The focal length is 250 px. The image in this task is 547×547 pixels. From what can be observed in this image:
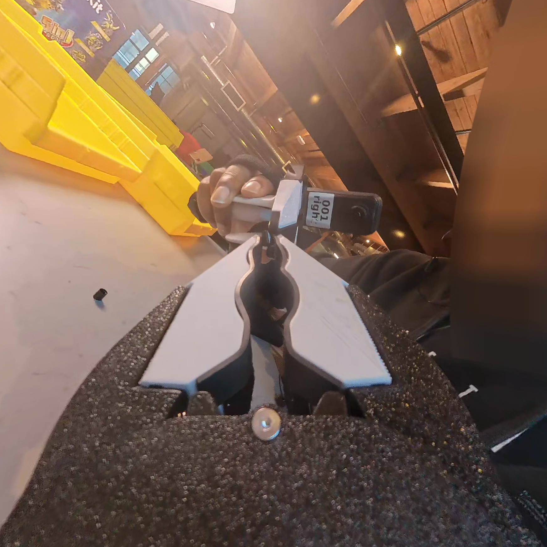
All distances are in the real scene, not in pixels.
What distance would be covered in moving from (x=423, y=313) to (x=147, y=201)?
0.501m

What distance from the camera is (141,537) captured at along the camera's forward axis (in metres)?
0.040

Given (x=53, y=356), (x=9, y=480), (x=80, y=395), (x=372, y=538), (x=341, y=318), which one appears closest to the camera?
(x=372, y=538)

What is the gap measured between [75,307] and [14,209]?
0.111 meters

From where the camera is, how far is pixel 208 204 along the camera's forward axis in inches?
9.68

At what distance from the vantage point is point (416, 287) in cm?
37.8

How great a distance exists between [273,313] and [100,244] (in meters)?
0.304

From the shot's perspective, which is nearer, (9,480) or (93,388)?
(93,388)

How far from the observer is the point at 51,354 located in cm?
15.5

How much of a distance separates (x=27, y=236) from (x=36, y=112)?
0.501ft

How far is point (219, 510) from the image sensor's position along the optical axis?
0.140 feet

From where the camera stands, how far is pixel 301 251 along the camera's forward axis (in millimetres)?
117

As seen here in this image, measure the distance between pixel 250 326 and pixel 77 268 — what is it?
0.917 feet

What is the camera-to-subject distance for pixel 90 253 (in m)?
0.255

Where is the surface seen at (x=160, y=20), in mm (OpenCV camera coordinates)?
(-275, -617, 591)

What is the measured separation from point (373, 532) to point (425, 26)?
3720 millimetres

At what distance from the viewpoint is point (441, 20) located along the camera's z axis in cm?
223.0

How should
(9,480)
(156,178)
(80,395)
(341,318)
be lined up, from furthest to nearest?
(156,178) → (9,480) → (341,318) → (80,395)

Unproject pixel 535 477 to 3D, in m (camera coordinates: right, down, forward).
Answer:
(0.192, 0.149, 0.191)

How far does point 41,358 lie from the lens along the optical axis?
149 mm

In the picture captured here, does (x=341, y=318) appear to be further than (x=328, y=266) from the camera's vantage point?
No

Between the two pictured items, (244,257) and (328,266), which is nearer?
(244,257)

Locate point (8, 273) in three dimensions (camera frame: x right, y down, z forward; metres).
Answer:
(-0.178, -0.001, 0.170)
